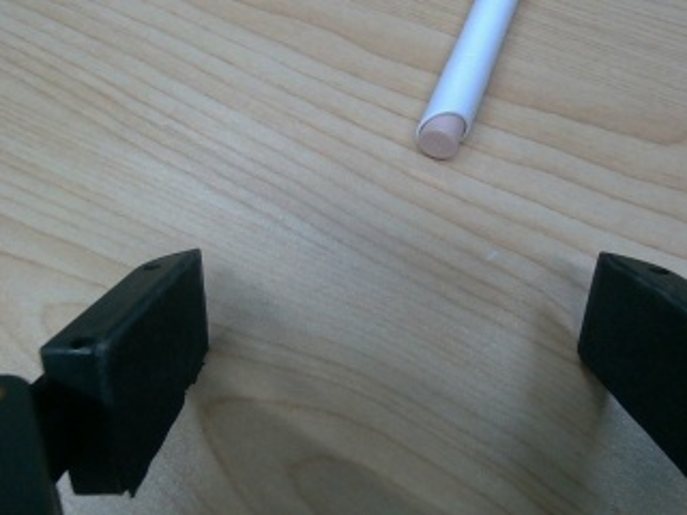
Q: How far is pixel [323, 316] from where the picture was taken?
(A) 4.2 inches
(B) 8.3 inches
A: A
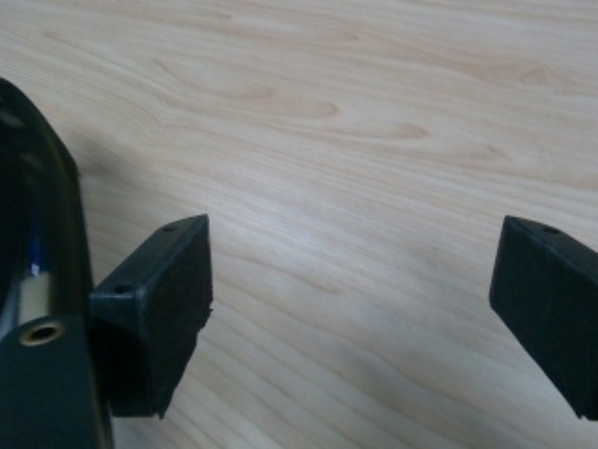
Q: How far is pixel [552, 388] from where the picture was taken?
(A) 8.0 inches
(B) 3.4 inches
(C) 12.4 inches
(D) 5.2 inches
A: D
